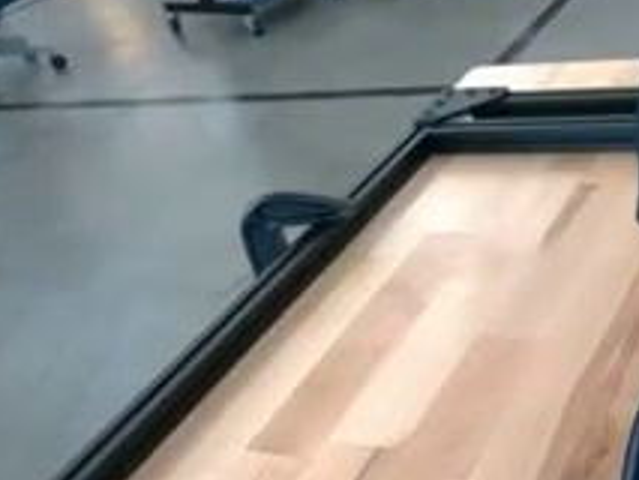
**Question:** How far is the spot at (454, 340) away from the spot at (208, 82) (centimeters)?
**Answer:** Looks like 360.8 centimeters.

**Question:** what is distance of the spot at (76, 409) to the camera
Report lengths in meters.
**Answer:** Looks like 2.322 meters.

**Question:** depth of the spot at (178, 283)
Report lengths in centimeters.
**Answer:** 272.1 centimeters, roughly.

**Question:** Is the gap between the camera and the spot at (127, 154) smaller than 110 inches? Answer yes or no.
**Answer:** No

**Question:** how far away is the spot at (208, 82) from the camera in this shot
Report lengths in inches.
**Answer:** The spot at (208, 82) sits about 160.1 inches away.

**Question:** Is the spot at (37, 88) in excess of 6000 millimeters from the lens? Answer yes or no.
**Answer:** No

